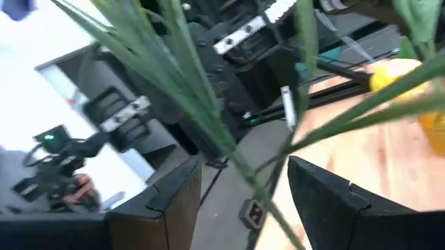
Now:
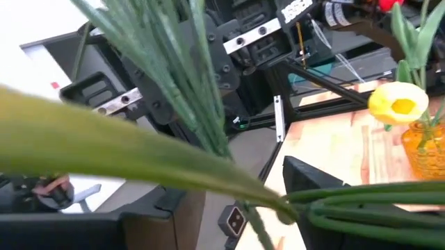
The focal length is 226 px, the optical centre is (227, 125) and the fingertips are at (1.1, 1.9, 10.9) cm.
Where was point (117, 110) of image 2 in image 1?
[129, 117]
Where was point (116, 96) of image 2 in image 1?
[127, 105]
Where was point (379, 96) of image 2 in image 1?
[380, 76]
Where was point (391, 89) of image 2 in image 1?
[391, 68]
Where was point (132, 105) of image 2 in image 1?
[143, 112]
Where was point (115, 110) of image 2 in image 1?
[128, 117]
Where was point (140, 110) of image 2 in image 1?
[150, 113]
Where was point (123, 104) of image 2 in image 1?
[134, 111]
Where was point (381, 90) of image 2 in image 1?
[381, 70]
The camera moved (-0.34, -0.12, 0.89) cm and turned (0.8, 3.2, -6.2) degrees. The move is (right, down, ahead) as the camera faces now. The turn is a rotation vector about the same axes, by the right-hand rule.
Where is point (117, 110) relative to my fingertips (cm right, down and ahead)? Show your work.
Match in image 1: (129, 117)
Lens distortion: small
With the camera's turn undone = (129, 117) rotated by (-0.8, -3.2, 6.2) degrees = (115, 108)
Disparity in x = 115 − 117 = -2 px, too small to triangulate
Depth by eye ≈ 18.0 cm
Right of the camera = (x − centre x) × depth ÷ focal length = (117 − 227) × 18.0 ÷ 226 = -8.8 cm
Down from the camera = (y − centre y) × depth ÷ focal length = (110 − 125) × 18.0 ÷ 226 = -1.2 cm
Offset = (right, down, depth) − fingertips = (-8.8, -1.2, 18.0) − (1.1, 1.9, 10.9) = (-9.9, -3.1, 7.1) cm
Would closing now pinch that exact spot? no
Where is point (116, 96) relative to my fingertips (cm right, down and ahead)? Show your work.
Match in image 1: (127, 105)
Lens distortion: small
With the camera's turn undone = (127, 105) rotated by (-0.8, -3.2, 6.2) degrees = (114, 96)
Disparity in x = 114 − 116 = -2 px, too small to triangulate
Depth by eye ≈ 18.2 cm
Right of the camera = (x − centre x) × depth ÷ focal length = (116 − 227) × 18.2 ÷ 226 = -8.9 cm
Down from the camera = (y − centre y) × depth ÷ focal length = (96 − 125) × 18.2 ÷ 226 = -2.3 cm
Offset = (right, down, depth) − fingertips = (-8.9, -2.3, 18.2) − (1.1, 1.9, 10.9) = (-10.0, -4.2, 7.3) cm
Would closing now pinch that exact spot? no
